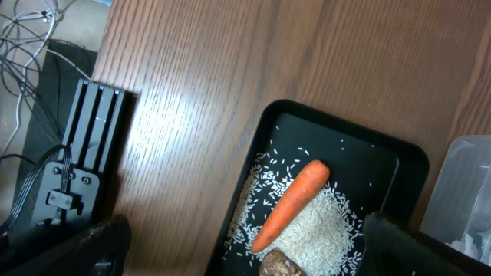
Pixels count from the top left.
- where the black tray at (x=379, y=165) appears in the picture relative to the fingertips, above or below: Above.
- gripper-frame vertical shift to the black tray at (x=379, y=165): 8.9 centimeters down.
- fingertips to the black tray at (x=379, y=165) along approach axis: 18.3 centimeters.
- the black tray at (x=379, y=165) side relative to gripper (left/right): Right.
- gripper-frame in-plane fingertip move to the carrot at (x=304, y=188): 6.4 centimeters to the right, 10.2 centimeters down.
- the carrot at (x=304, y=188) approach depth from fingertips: 15.6 centimeters.
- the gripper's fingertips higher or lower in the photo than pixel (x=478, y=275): Higher.
